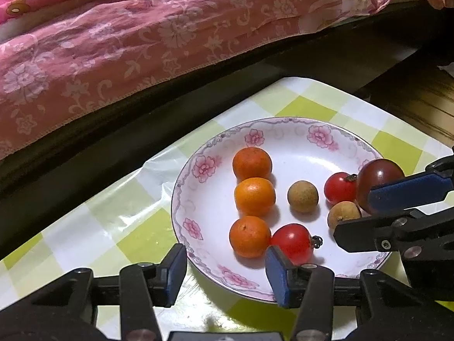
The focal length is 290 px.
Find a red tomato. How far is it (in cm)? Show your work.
Location: (292, 242)
Edge pixels: (278, 229), (312, 256)
Size in the image = sqrt((312 - 278)^2 + (256 - 229)^2) = 43 px
Real size: about 3.0 cm
Distance = focal length * real size / size in the image = 290 * 3.0 / 43 = 20.2 cm
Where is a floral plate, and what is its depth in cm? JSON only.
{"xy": [339, 135], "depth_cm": 25.3}
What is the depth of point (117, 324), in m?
0.187
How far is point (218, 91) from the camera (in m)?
0.325
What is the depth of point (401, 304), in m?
0.070
